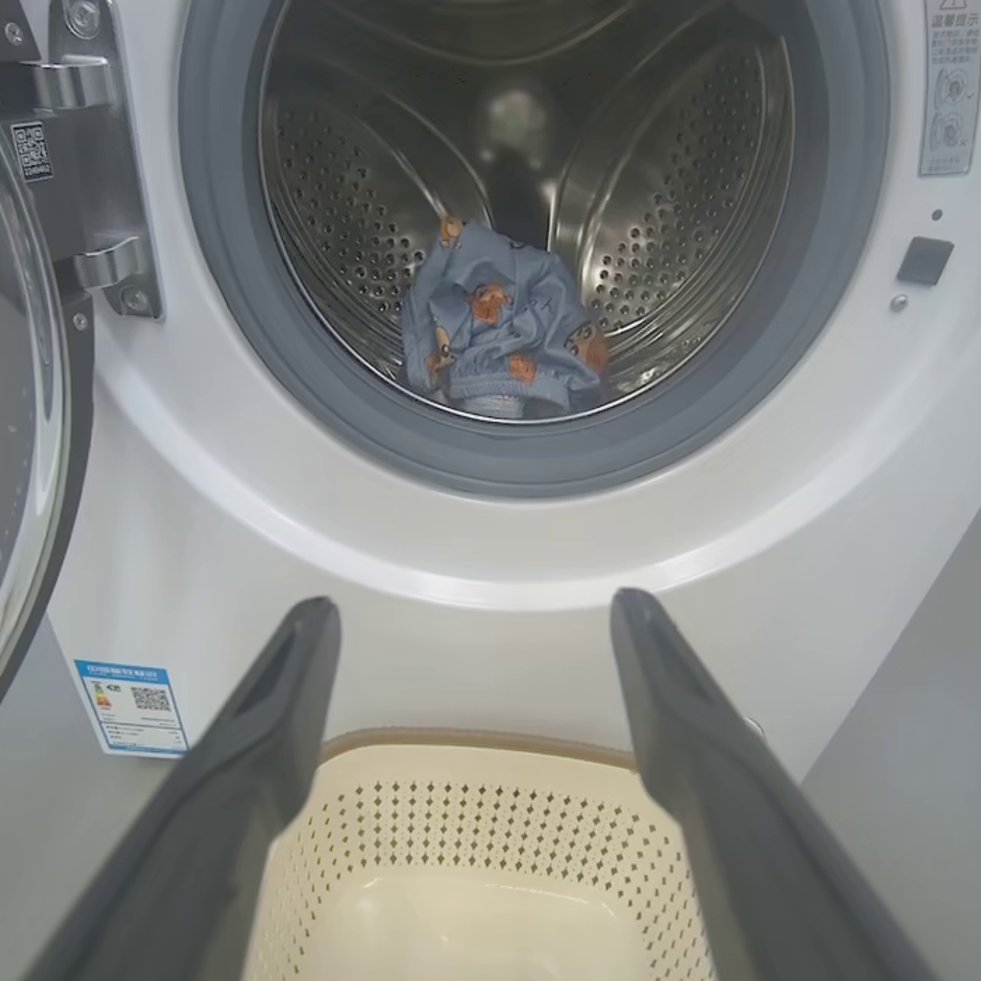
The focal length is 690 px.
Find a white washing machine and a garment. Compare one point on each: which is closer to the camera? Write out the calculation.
White washing machine: at (37, 229), depth: about 17.6 cm
Garment: at (498, 331), depth: about 47.5 cm
Depths: 17.6 < 47.5
Closer to the camera: white washing machine
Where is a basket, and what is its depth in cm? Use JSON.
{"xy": [478, 885], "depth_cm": 49.4}
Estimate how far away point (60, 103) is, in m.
0.26
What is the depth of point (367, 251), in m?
0.67
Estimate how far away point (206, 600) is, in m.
0.43
